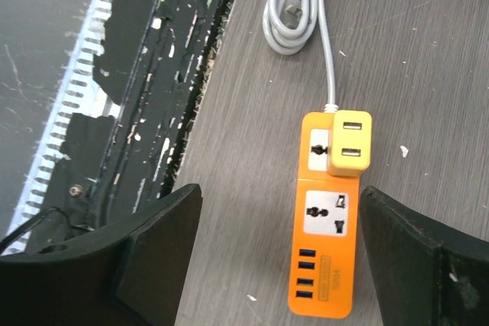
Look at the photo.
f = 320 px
With respect to the white strip located at (81, 97), the yellow plug located at (351, 128) is positioned to the right in the frame.
In this photo, the way the orange power strip located at (327, 193) must go, left or right, to reach the white strip located at (81, 97) is left.
Along the image's vertical axis, the yellow plug located at (351, 128) is displaced from the orange power strip located at (327, 193) in this direction: up.
Vertical direction in the photo, the orange power strip located at (327, 193) to the white strip located at (81, 97): up.
